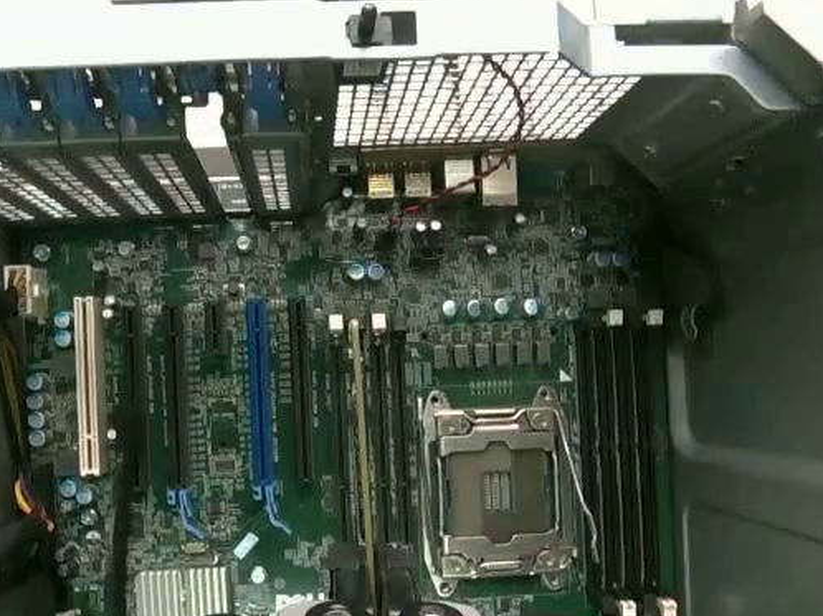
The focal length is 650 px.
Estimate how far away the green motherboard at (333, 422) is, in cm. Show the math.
True span: about 31.4 cm
Edge pixels: (37, 438), (662, 405)
Span in the image = sqrt((662 - 37)^2 + (438 - 405)^2) = 626 px
Depth = focal length * true span / span in the image = 650 * 31.4 / 626 = 32.6 cm
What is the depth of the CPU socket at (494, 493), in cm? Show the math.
True span: about 8.2 cm
Edge pixels: (490, 410), (499, 575)
Span in the image = sqrt((499 - 490)^2 + (575 - 410)^2) = 165 px
Depth = focal length * true span / span in the image = 650 * 8.2 / 165 = 32.3 cm
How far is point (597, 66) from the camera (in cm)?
19.8
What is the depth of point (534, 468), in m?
0.328
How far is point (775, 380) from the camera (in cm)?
26.1
